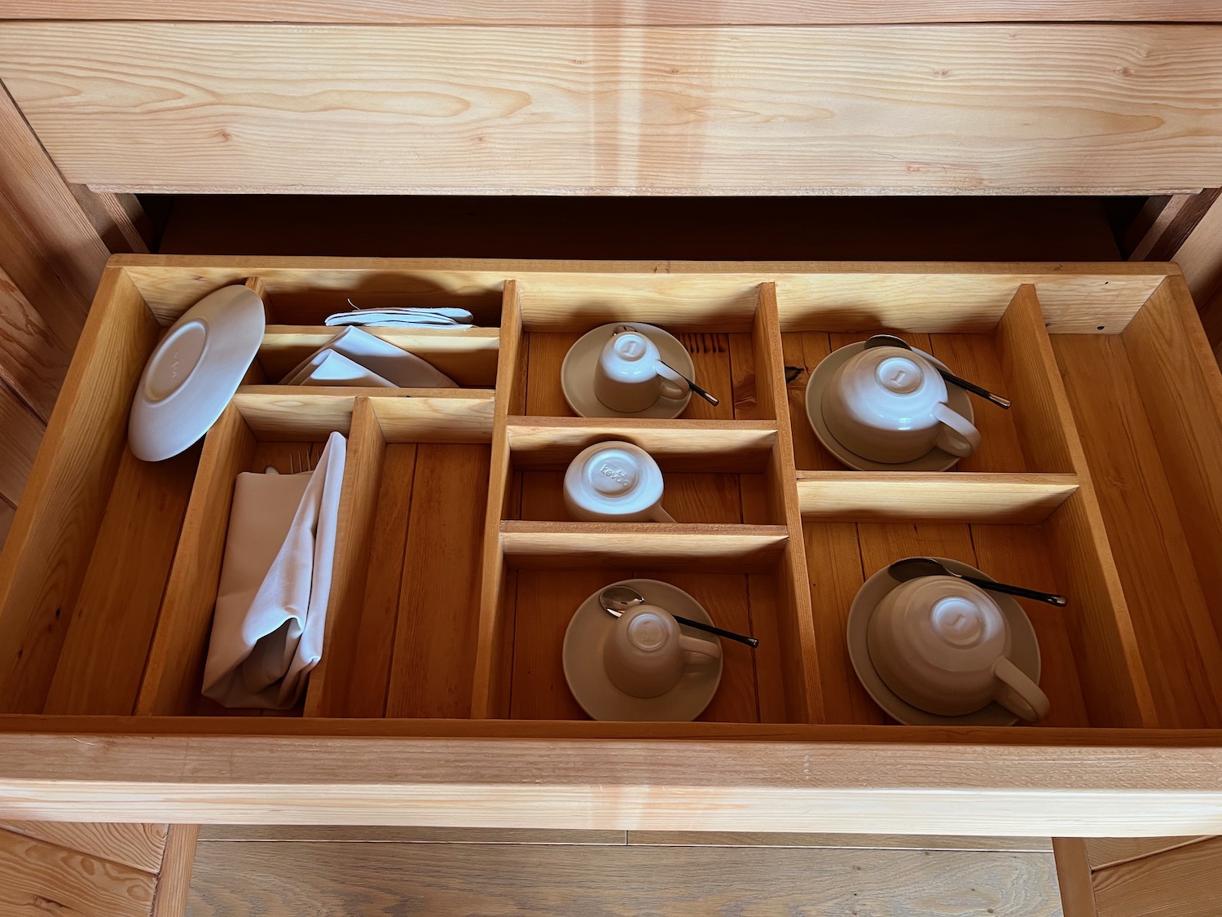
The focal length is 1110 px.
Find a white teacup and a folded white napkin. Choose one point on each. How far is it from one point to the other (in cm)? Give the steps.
White teacup: at (948, 650), depth: about 77.6 cm
Folded white napkin: at (275, 584), depth: about 80.2 cm
Gap in the image plane: about 48.1 cm
Depth gap = 80.2 - 77.6 = 2.6 cm
Total distance = sqrt(gap in the image plane^2 + depth gap^2) = sqrt(48.1^2 + 2.6^2) = 48.2 cm
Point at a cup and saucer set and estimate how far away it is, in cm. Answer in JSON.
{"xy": [627, 372], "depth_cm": 88.8}
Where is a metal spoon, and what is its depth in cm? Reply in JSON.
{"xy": [943, 570], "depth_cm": 83.7}
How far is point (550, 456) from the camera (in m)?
0.898
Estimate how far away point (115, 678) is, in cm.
82.5
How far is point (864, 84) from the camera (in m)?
0.811
